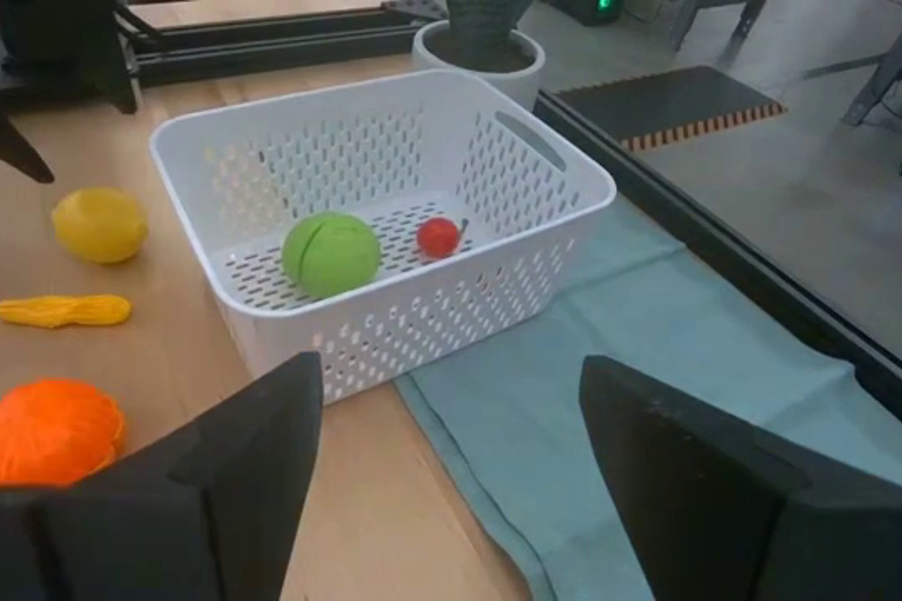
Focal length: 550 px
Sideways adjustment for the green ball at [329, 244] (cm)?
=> left 4.8 centimeters
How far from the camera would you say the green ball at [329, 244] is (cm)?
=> 28.4 centimeters
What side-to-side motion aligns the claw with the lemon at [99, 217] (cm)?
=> left 17.6 centimeters
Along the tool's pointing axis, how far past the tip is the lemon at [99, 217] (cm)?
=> 19.5 centimeters
